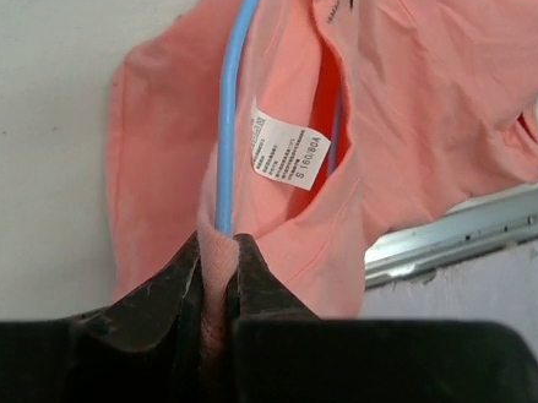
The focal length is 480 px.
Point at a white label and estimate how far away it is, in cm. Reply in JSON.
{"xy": [289, 146], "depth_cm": 18.5}
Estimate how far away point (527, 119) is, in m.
0.373
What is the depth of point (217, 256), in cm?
11.4
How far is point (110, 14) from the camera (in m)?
0.338
